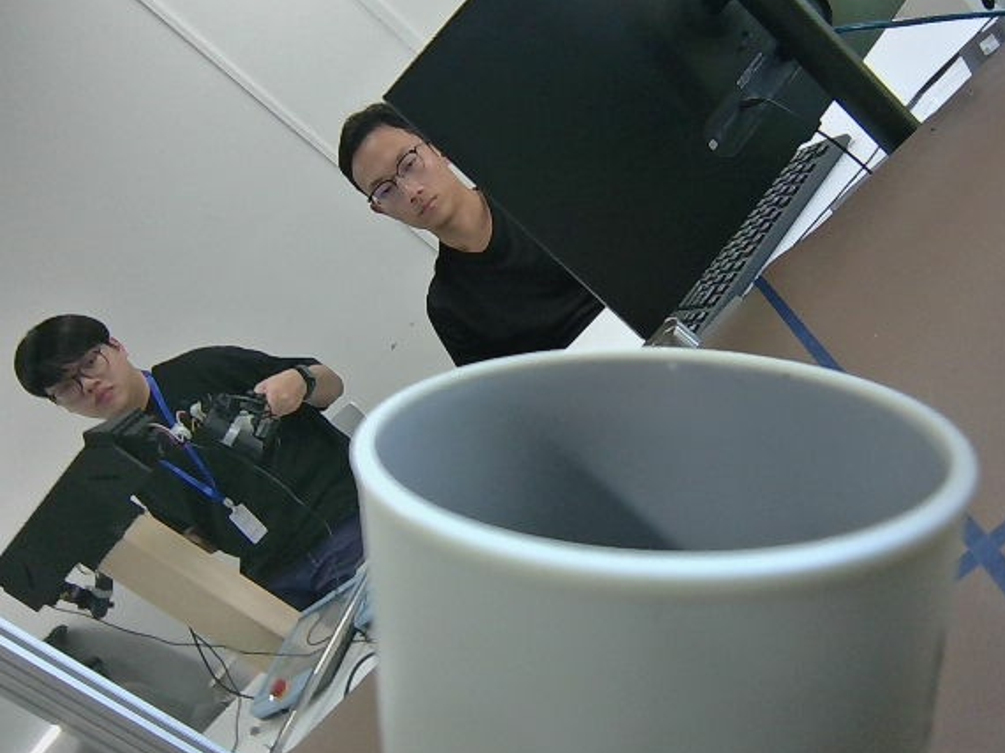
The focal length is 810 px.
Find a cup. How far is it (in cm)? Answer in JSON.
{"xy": [672, 612], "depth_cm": 8.8}
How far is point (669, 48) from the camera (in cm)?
73.4
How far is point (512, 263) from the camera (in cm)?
160.8
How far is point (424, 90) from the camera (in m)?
0.669
